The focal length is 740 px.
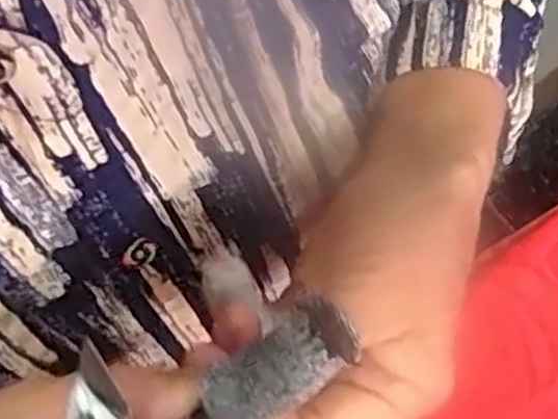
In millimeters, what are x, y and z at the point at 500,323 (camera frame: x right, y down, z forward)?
(90, 46, 288)

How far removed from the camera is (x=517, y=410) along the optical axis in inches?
10.84

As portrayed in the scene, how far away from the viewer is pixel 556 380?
279 millimetres

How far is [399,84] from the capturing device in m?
0.29

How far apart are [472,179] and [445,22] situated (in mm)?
76

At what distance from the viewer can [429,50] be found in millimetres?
291

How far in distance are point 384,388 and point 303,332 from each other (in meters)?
0.04

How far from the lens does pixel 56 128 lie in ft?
0.70

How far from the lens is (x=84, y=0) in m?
0.20

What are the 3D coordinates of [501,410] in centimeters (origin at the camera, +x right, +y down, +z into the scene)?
(8.7, 7.8, 27.6)

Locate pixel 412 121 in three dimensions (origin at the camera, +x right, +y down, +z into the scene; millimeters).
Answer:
(51, -34, 279)

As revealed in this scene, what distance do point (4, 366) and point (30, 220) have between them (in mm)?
63

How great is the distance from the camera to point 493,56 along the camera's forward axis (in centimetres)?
28.4

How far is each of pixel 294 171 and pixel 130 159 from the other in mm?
62

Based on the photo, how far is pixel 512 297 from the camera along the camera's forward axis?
293 mm

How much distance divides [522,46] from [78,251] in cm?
19.3

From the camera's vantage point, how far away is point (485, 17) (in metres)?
0.29
